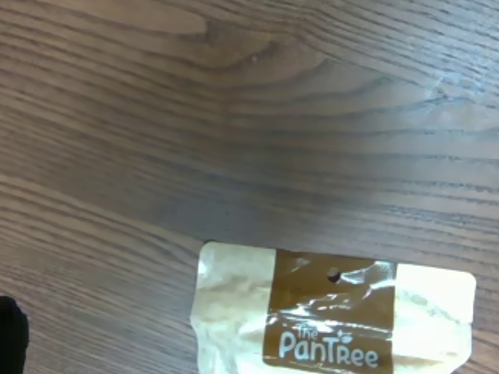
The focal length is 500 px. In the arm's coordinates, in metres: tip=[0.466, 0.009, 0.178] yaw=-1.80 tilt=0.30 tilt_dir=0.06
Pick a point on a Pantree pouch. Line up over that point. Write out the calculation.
Pantree pouch: pixel (333, 333)
Spot straight below the gripper: (308, 157)
Error right in the picture: about 0.017 m
Error up in the picture: about -0.095 m
Picture right, in the arm's axes = (cos(yaw), sin(yaw)) = (cos(-1.80), sin(-1.80)) = (-0.227, -0.974)
Picture up, in the arm's axes = (-sin(yaw), cos(yaw)) = (0.974, -0.227)
Move = error right * picture right + error up * picture up = 0.017 * (-0.227, -0.974) + (-0.095) * (0.974, -0.227) = (-0.096, 0.005) m
Target = tip + move = (0.466, 0.009) + (-0.096, 0.005) = (0.370, 0.014) m
Distance to move = sqrt((-0.096)^2 + 0.005^2) = 0.096 m
Already lined up (within 0.02 m)? 0.096 >= 0.02, so no
